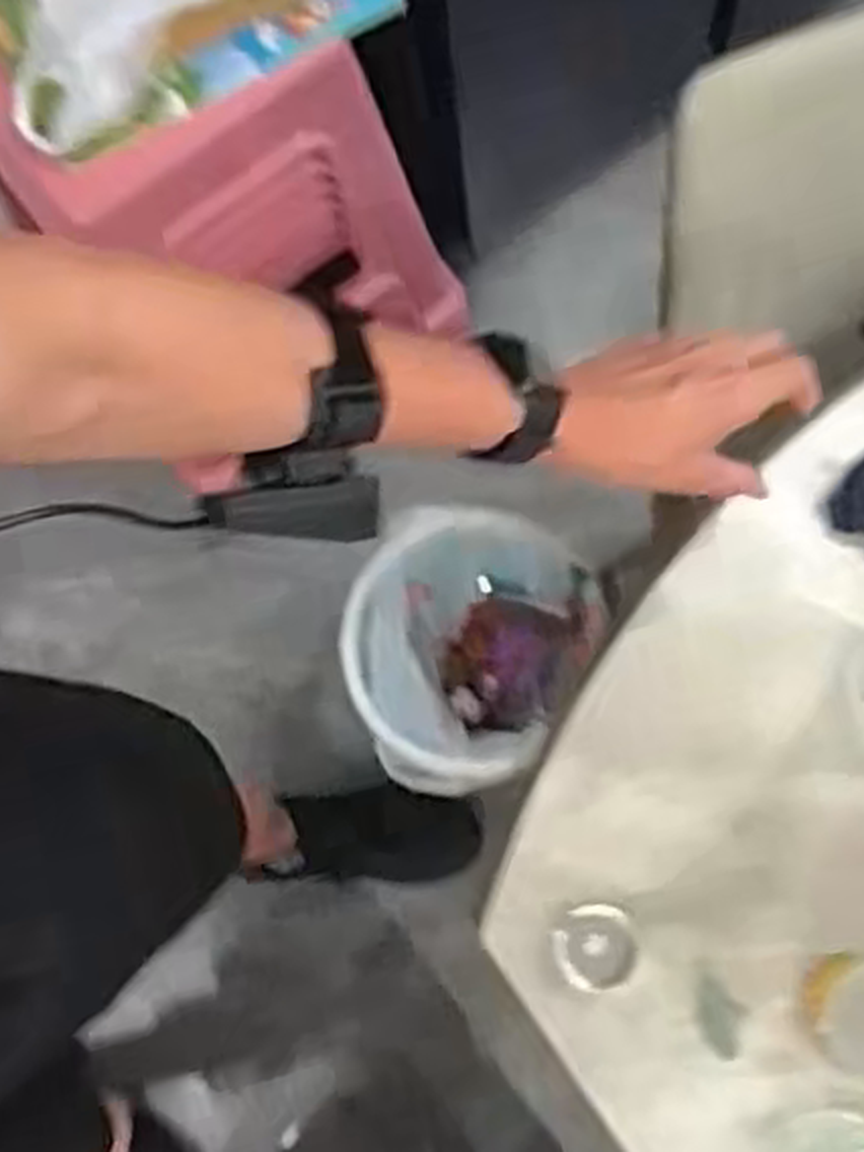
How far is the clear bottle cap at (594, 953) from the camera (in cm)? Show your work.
Endpoints: (595, 902), (595, 993)
Actual size ≈ 5.1 cm
Size in pixels = 993 − 902 = 91 px
Focal length ≈ 1210 px
Distance = focal length × actual size / size in pixels = 1210 × 5.1 / 91 = 67.8 cm
